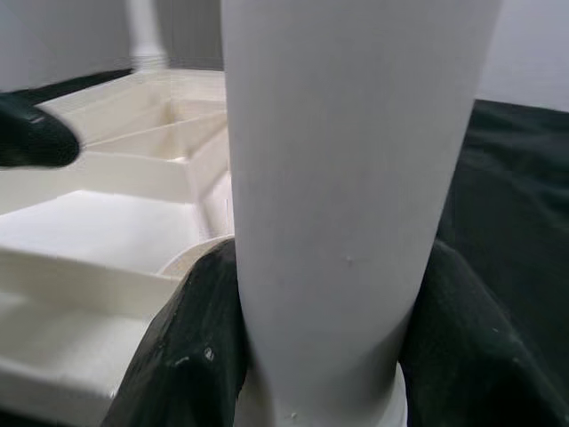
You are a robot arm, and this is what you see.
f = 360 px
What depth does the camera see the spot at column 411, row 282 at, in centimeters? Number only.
6.1
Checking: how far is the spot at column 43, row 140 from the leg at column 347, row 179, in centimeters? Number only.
11.2
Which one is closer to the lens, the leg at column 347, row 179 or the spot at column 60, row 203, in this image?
leg at column 347, row 179
